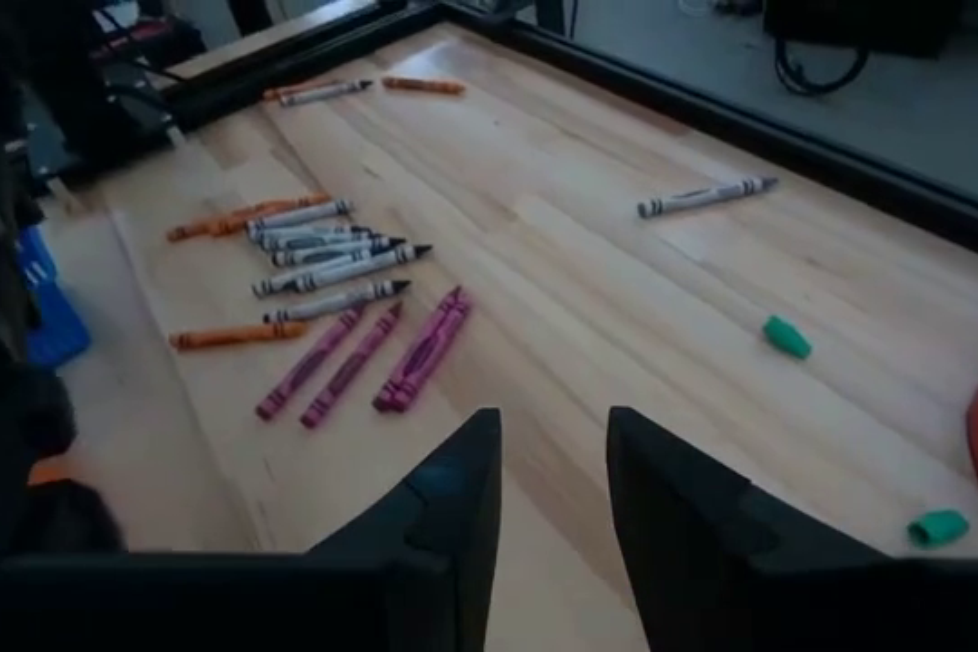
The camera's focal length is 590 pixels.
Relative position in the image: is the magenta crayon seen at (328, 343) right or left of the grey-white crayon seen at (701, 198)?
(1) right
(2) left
(2) left
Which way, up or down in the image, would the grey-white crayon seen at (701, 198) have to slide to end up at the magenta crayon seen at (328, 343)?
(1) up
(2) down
(2) down
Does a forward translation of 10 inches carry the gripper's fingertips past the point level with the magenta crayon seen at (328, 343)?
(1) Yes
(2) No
(1) Yes
